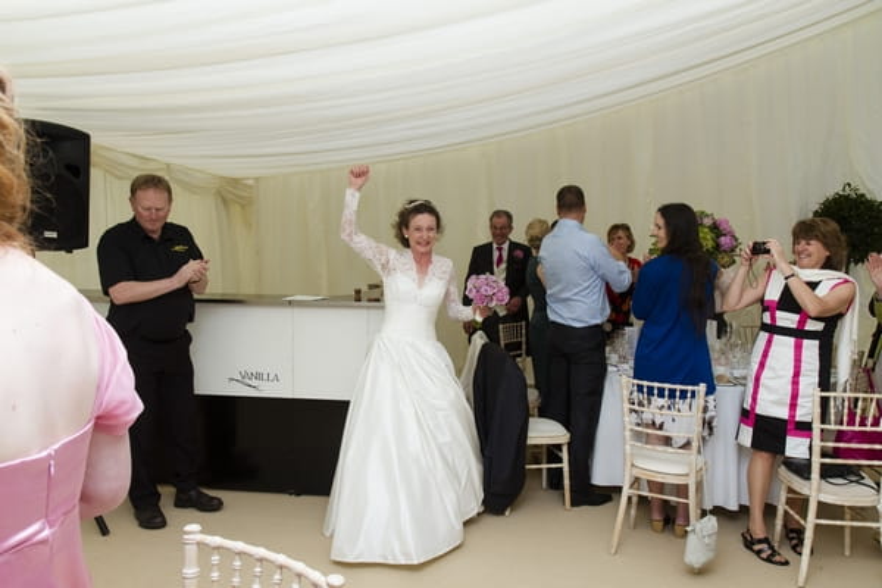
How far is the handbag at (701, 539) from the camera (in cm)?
307.2
